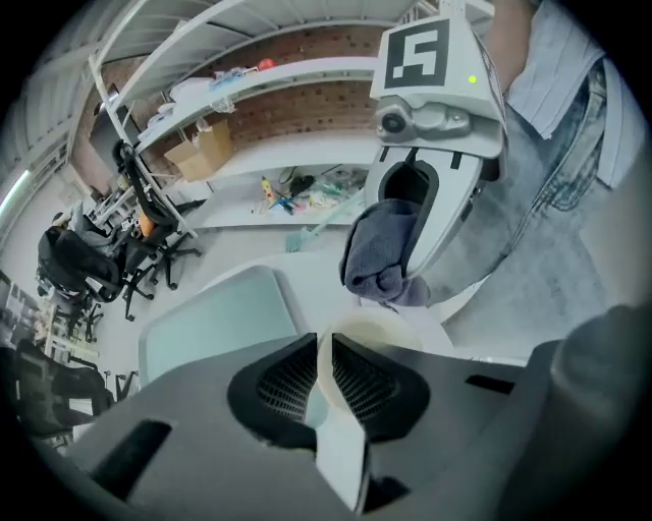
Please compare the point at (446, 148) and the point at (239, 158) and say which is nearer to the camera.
the point at (446, 148)
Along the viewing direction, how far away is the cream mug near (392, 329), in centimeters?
11.6 centimetres
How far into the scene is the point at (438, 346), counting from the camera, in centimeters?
15.8 centimetres
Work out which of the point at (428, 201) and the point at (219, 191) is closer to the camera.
the point at (428, 201)
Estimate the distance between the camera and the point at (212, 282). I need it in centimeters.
24.0 centimetres
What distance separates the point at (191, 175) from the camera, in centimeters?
68.6 centimetres
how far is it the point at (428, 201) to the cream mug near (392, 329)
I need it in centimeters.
10.3 centimetres
